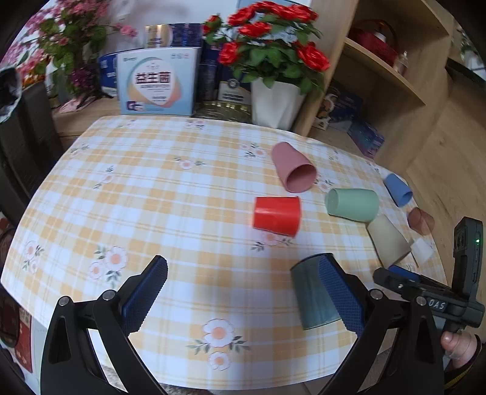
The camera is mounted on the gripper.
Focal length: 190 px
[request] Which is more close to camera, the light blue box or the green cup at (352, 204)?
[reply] the green cup
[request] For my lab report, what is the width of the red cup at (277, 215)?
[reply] 7.0 centimetres
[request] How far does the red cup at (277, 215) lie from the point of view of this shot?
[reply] 26.3 centimetres
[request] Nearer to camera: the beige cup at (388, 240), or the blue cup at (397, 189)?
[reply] the beige cup
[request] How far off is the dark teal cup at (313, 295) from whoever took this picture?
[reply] 20.0 centimetres
